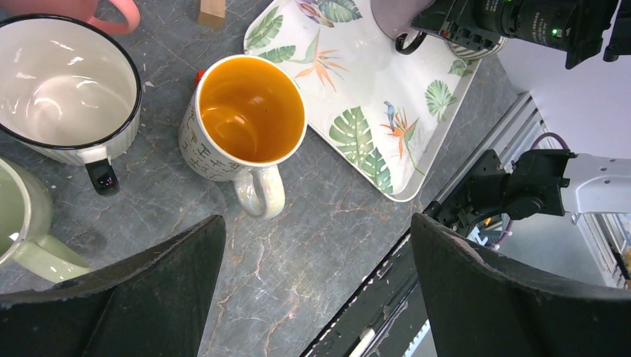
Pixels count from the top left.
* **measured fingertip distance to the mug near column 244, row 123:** 23.0 centimetres.
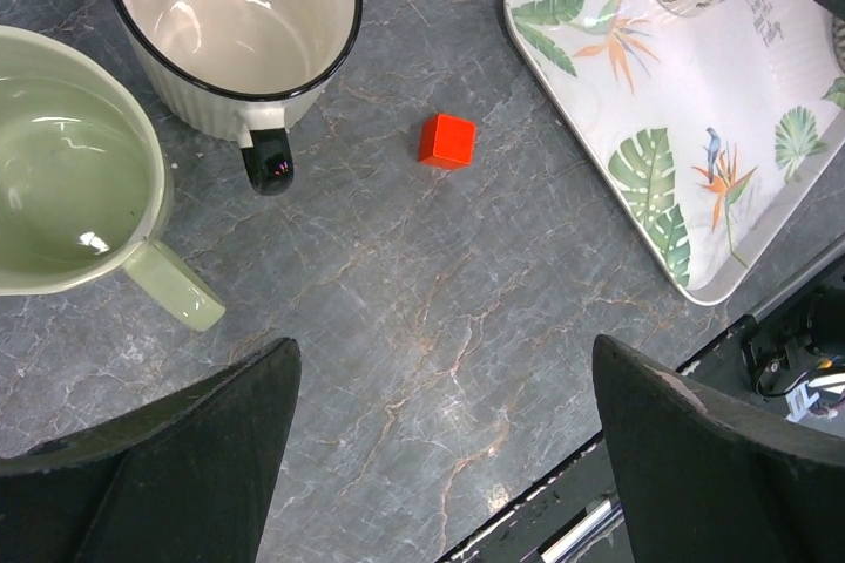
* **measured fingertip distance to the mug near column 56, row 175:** 21.6 centimetres.
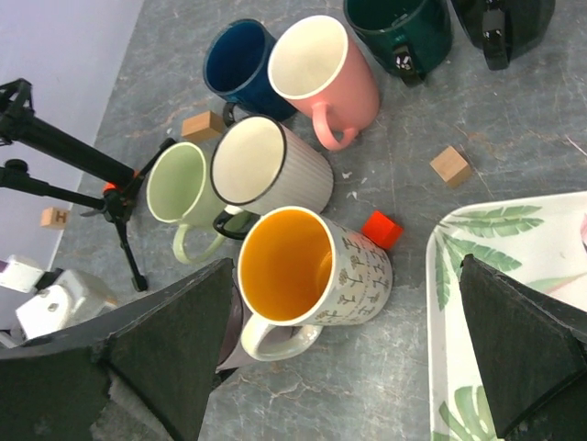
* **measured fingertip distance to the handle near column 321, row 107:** 22.9 centimetres.
